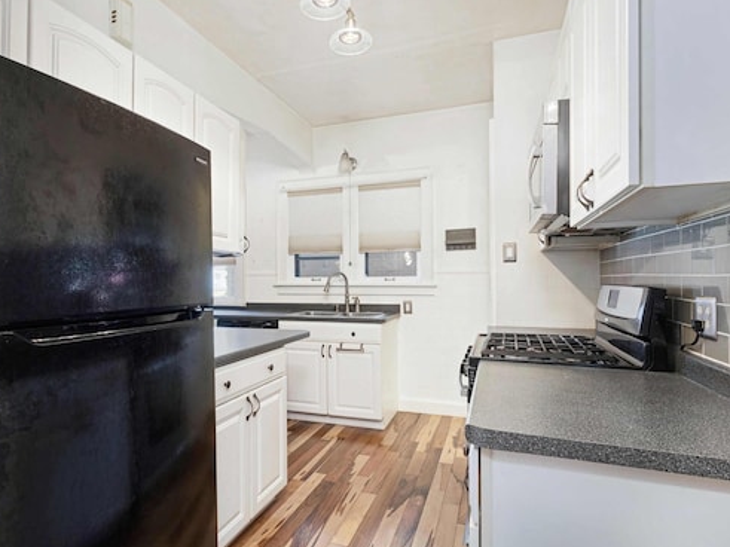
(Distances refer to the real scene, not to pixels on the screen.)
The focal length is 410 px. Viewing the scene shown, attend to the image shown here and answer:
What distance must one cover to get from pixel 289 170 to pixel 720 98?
3424 mm

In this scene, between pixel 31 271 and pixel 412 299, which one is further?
pixel 412 299

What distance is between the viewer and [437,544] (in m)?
1.78

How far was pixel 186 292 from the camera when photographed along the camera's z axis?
1189 mm

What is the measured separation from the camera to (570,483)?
32.1 inches

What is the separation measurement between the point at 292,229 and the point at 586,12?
296cm

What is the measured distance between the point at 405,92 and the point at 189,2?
1666mm

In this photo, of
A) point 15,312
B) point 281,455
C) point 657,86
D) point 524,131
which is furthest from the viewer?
point 524,131

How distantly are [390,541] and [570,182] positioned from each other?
1.63 metres

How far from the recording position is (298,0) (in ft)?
6.98

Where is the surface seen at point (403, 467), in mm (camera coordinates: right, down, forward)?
(225, 1180, 2513)

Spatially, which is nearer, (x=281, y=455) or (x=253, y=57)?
(x=281, y=455)

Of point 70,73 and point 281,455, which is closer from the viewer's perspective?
point 70,73

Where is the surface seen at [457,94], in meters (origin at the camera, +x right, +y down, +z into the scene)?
(0.70, -1.38, 3.29)

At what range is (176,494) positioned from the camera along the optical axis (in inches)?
43.1

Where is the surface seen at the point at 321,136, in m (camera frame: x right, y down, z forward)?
(-0.41, -1.27, 3.84)

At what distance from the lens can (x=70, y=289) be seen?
31.6 inches

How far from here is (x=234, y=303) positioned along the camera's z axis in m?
3.93

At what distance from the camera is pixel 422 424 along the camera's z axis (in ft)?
10.7

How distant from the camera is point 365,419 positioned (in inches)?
123

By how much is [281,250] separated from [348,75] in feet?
5.49

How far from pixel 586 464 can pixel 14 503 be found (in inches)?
41.2

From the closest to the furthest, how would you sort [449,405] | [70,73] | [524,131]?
[70,73] < [524,131] < [449,405]
